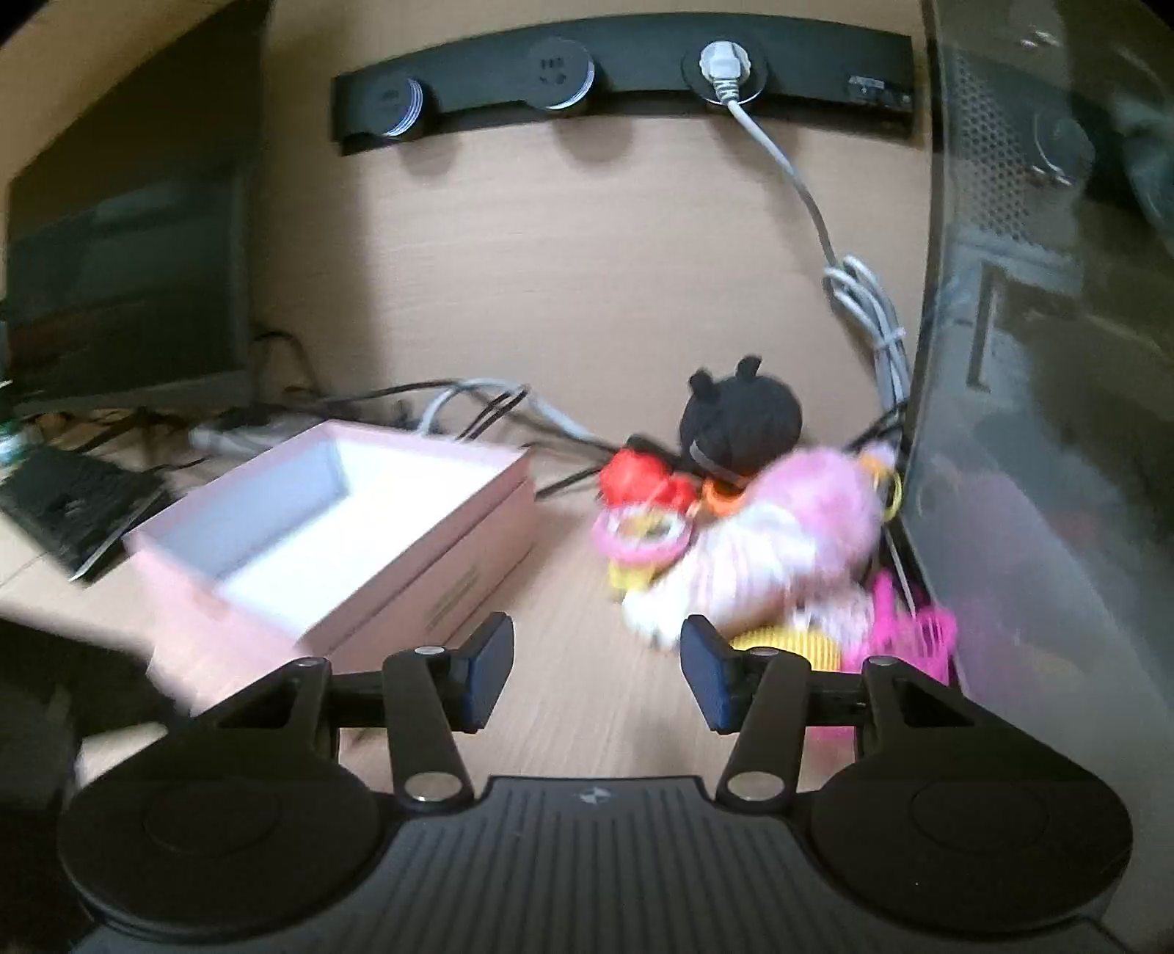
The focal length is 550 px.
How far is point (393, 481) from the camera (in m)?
0.398
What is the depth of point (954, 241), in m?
0.243
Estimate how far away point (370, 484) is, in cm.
40.8
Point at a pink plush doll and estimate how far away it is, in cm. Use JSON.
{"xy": [805, 531], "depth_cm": 26.3}
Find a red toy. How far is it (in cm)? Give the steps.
Pixel: (633, 478)
Edge pixels: (599, 475), (695, 486)
Apparent size = sqrt((695 - 599)^2 + (486 - 475)^2) = 97 px
True size ≈ 6.9 cm
Depth = focal length * true size / apparent size = 550 * 6.9 / 97 = 39.1 cm
